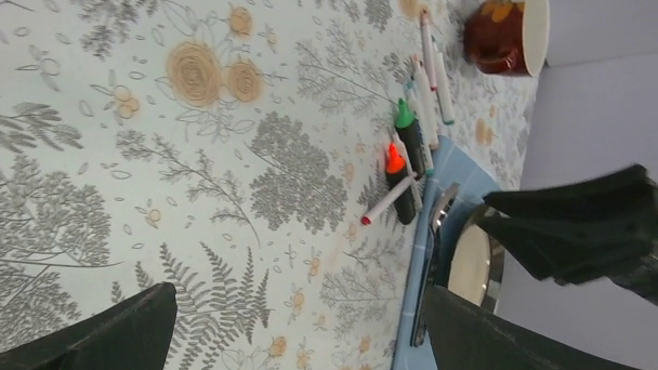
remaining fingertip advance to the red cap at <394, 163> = 10.3 in
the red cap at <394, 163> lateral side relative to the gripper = right
